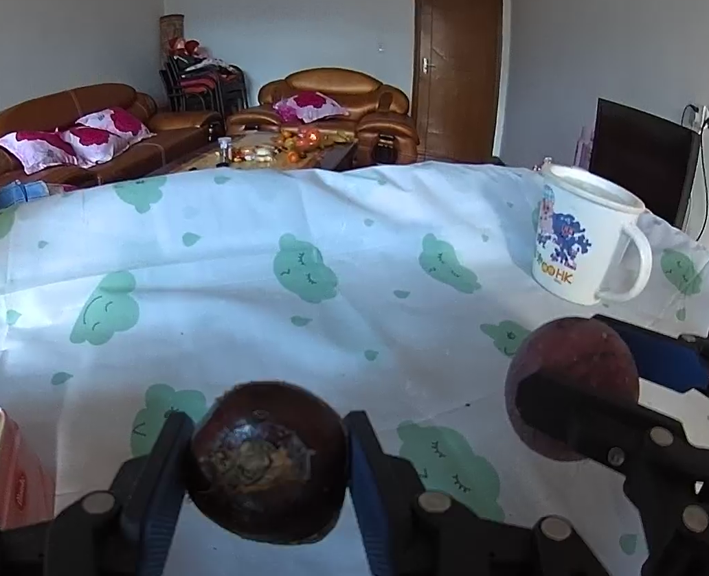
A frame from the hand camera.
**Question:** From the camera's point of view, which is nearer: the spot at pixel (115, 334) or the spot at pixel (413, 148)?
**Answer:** The spot at pixel (115, 334).

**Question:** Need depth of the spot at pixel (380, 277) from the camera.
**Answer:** 324 millimeters.

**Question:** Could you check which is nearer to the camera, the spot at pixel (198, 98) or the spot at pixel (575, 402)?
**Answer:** The spot at pixel (575, 402).

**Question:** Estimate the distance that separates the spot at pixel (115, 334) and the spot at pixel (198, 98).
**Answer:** 3881 millimeters.

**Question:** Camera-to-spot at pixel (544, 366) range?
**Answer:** 122 millimeters.

